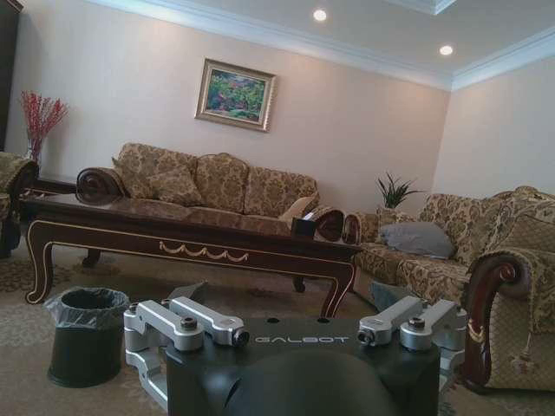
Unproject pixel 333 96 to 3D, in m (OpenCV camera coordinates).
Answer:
(0.700, -1.322, 3.943)

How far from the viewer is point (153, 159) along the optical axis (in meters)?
3.365

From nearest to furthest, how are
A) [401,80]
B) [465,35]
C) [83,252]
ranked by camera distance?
1. [83,252]
2. [465,35]
3. [401,80]

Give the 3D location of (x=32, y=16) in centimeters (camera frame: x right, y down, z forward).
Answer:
(-237.2, -191.1, 333.4)

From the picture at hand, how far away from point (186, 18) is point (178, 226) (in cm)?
286.6

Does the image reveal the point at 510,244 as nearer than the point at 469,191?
Yes

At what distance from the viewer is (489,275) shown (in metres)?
1.500

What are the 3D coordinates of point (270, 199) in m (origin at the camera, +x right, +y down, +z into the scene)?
(-0.031, -0.110, 3.544)

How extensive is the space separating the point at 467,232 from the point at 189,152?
276.7cm

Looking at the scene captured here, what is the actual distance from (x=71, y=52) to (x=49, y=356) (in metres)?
3.296

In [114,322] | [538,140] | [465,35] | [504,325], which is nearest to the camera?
[114,322]

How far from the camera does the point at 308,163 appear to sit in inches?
155.82

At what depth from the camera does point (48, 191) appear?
2.733 meters

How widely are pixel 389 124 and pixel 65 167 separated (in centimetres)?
366.2

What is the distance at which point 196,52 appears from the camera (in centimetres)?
363.6

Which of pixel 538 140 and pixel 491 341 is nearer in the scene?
pixel 491 341

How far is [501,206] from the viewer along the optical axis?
2289 millimetres

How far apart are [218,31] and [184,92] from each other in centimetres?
75.9

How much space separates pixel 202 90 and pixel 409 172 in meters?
2.636

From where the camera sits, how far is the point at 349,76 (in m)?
3.955

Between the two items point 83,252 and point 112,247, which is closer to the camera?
point 112,247

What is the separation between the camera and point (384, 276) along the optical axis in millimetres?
2251

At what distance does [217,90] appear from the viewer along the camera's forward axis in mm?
3700
